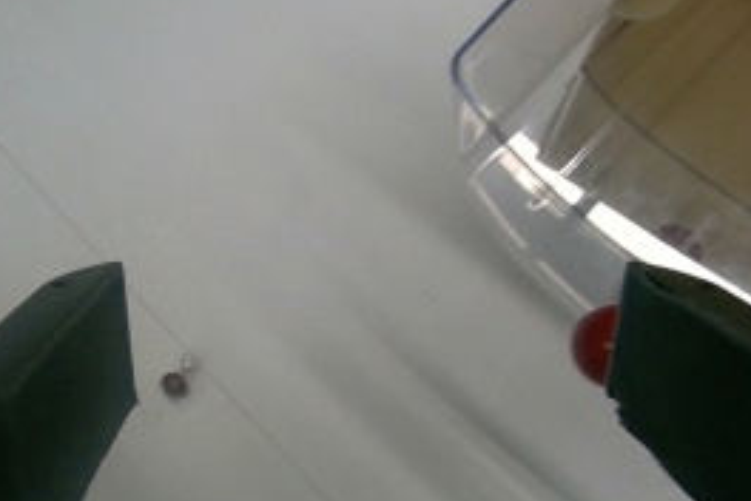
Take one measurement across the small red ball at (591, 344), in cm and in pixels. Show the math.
Physical size ~ 1.3 cm
Edges: (586, 374), (598, 307)
Apparent size = sqrt((598 - 586)**2 + (374 - 307)**2) = 68 px
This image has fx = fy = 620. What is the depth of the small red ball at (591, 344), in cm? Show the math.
Depth = focal length * physical size / apparent size = 620 * 1.3 / 68 = 11.9 cm
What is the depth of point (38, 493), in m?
0.070
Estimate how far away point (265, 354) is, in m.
0.258
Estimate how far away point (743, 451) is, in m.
0.070
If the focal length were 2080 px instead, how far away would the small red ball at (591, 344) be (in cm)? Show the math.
Depth = focal length * physical size / apparent size = 2080 * 1.3 / 68 = 39.8 cm
